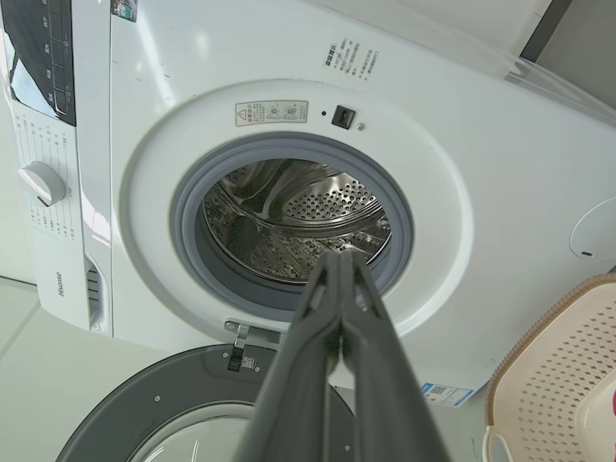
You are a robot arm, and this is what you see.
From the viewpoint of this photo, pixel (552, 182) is 441 mm away.
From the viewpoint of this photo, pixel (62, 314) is 648 mm away.
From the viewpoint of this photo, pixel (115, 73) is 403 mm away.
